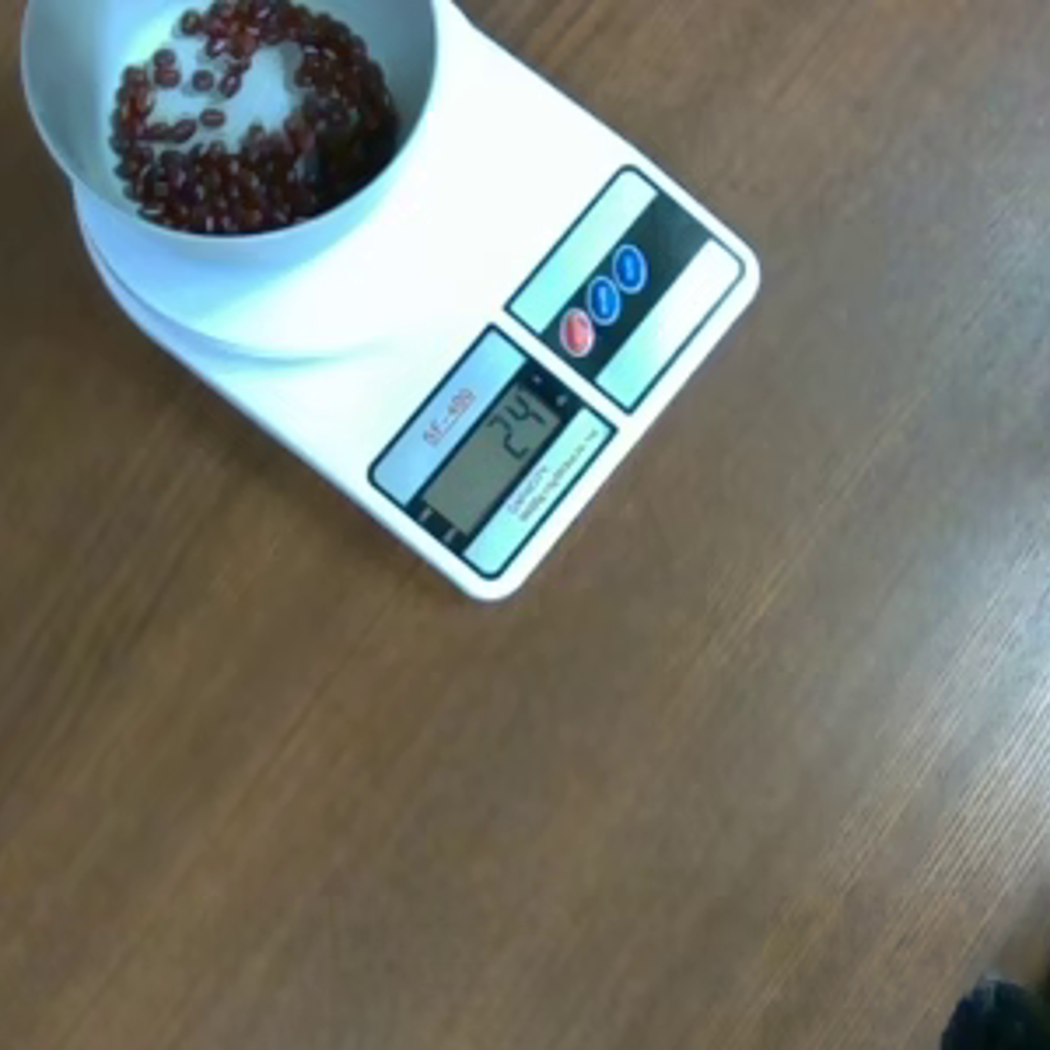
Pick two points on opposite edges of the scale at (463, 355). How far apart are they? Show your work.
Physical size ≈ 15.3 cm
Opposite edges: (266, 431), (544, 85)
Apparent size = sqrt((544 - 266)^2 + (431 - 85)^2) = 444 px
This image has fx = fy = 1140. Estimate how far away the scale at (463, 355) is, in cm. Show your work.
Depth = focal length * physical size / apparent size = 1140 * 15.3 / 444 = 39.3 cm
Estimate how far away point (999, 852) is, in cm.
38.0
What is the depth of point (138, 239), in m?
0.360
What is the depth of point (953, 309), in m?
0.402
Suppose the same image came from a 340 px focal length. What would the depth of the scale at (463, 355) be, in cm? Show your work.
Depth = focal length * physical size / apparent size = 340 * 15.3 / 444 = 11.7 cm
